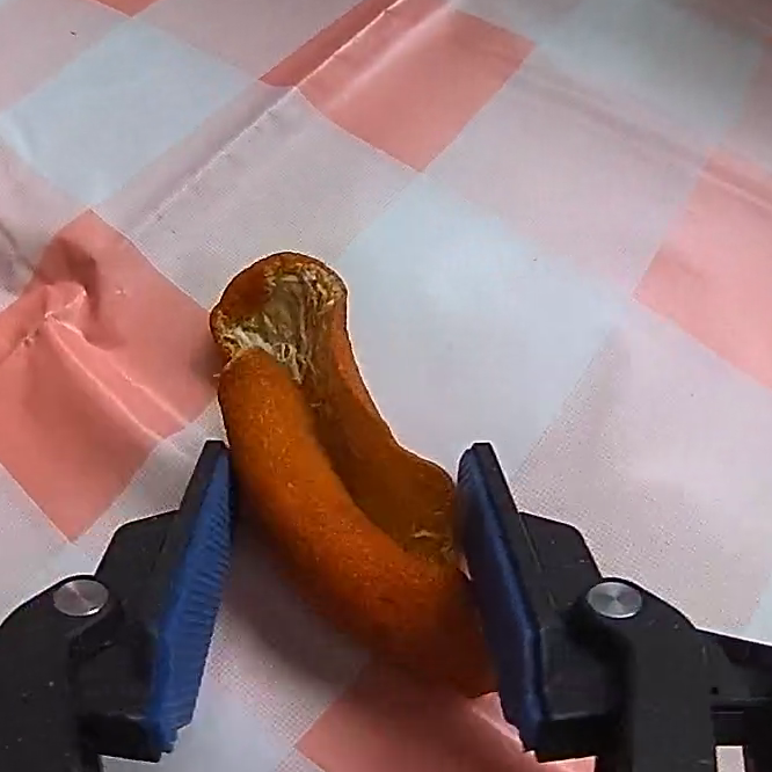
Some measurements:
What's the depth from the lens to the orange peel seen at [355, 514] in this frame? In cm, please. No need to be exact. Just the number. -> 11
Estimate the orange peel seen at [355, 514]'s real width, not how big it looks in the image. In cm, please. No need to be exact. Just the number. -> 3
